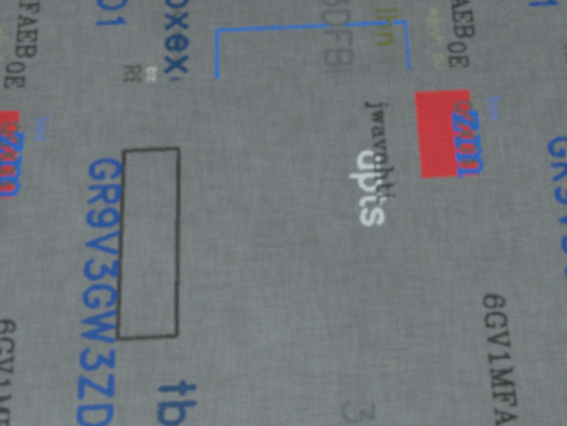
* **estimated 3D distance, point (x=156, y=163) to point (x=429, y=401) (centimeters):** 21.0
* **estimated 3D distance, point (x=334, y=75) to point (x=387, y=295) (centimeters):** 14.6
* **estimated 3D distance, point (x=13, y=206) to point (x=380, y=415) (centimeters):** 24.1
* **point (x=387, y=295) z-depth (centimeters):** 57.5
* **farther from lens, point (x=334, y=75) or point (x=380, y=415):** point (x=334, y=75)
